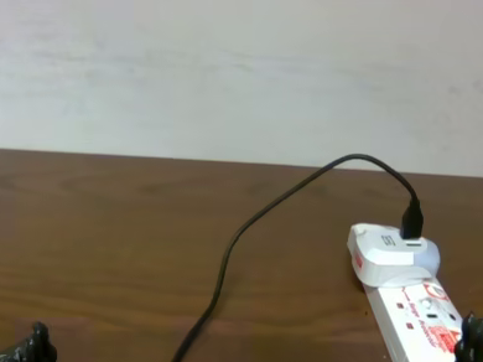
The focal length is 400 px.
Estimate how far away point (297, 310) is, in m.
0.344
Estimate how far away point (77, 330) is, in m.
0.312
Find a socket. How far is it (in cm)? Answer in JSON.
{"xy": [416, 325], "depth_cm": 30.1}
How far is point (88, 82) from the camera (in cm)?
56.3
